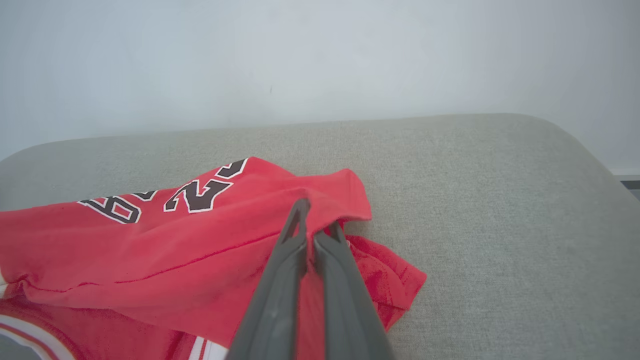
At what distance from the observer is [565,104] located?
48.3cm

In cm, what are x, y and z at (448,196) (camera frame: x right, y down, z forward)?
(14.0, -0.3, 26.5)

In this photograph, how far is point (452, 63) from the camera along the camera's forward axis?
1.494 feet

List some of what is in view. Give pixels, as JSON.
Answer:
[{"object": "red garment", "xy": [175, 250]}]

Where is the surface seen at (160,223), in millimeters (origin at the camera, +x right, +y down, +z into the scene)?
(-155, 23, 233)

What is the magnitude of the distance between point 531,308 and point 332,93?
47.8 cm

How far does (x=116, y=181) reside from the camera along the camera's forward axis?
13.06 inches

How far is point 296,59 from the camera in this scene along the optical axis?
477mm

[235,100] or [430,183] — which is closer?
[430,183]

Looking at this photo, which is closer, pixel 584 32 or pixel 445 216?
pixel 445 216

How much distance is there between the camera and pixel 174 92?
0.544 meters

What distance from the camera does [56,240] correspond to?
0.218 meters

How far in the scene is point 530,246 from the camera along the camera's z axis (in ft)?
0.725

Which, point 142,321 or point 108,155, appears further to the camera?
point 108,155

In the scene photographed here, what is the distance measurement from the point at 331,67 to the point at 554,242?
17.56 inches

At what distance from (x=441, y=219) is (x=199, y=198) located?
246 millimetres

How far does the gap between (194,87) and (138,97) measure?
6.00 inches

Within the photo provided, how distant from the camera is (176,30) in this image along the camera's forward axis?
1.479 feet
